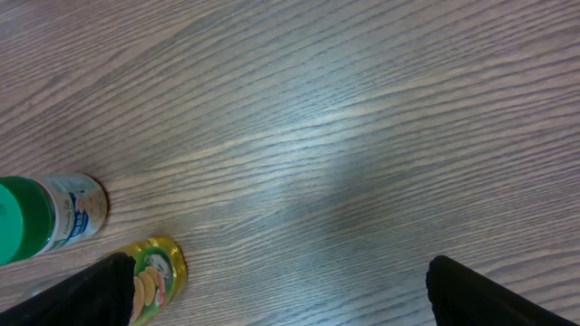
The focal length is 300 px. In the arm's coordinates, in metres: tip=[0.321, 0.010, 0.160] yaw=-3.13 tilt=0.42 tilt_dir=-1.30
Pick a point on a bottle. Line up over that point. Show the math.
Bottle: at (53, 205)
Where the gripper would land: (309, 197)
Error right in the picture ≈ -0.199 m
Error up in the picture ≈ -0.003 m
Picture right, in the arm's axes = (cos(yaw), sin(yaw)) = (cos(-3.13), sin(-3.13)) = (-1.000, -0.012)
Picture up, in the arm's axes = (-sin(yaw), cos(yaw)) = (0.012, -1.000)
Move = error right × picture right + error up × picture up = -0.199 × (-1.000, -0.012) + (-0.003) × (0.012, -1.000) = (0.199, 0.005) m
Goal = tip + move = (0.321, 0.010) + (0.199, 0.005) = (0.520, 0.015) m
Length of the move = √(0.199² + 0.005²) = 0.199 m
Already lined up (within 0.02 m)? 0.199 ≥ 0.02, so no
